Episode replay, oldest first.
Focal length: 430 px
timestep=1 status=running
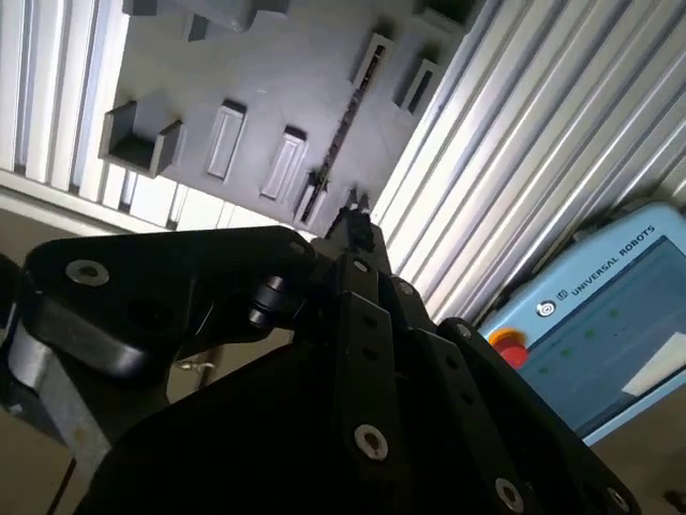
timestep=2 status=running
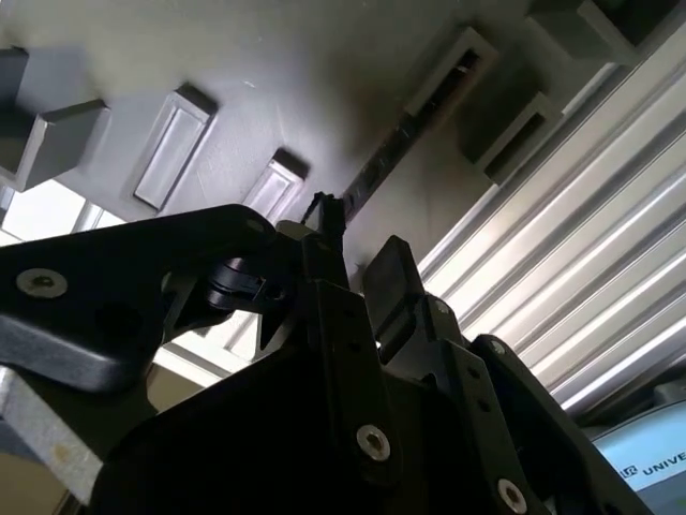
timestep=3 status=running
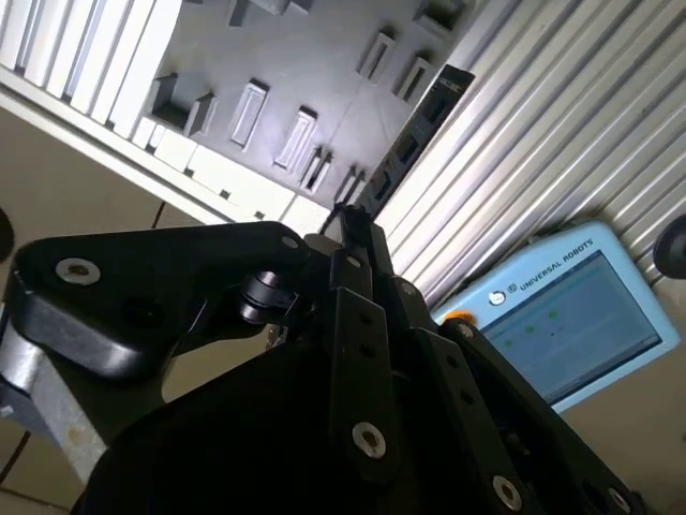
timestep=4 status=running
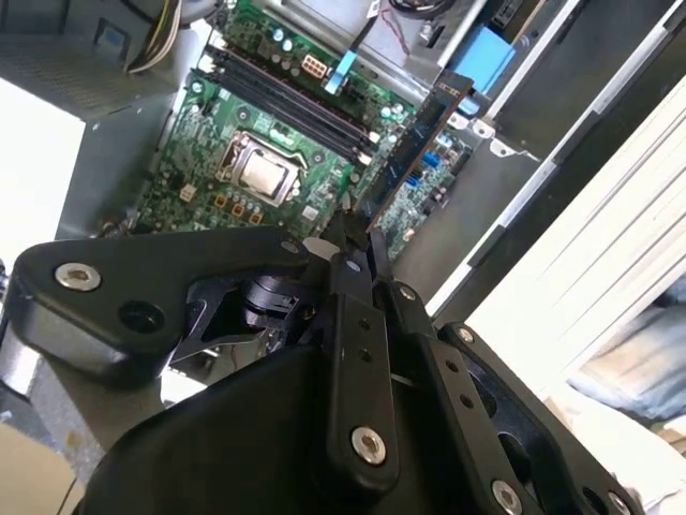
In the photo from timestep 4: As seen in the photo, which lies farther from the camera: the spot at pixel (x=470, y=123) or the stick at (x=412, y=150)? spot at pixel (x=470, y=123)
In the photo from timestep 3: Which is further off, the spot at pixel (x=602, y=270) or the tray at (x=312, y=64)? spot at pixel (x=602, y=270)
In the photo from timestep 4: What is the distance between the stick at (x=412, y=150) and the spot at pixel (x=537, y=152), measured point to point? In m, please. 0.132
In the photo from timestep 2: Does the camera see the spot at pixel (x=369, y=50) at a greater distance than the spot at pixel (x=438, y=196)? nope
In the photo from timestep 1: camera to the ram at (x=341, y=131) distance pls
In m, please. 0.316
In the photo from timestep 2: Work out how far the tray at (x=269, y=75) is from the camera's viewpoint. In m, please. 0.174
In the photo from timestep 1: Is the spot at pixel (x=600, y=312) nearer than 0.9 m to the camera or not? yep
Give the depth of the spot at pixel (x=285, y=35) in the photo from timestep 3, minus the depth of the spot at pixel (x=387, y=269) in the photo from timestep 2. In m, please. 0.206
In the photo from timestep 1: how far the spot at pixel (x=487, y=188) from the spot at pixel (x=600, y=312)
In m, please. 0.158
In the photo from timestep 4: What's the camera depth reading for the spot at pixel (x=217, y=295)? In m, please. 0.092
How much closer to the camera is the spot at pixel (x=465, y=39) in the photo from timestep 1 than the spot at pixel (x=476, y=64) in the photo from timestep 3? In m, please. 0.068
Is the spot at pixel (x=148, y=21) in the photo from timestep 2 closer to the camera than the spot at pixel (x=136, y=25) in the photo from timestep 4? yep
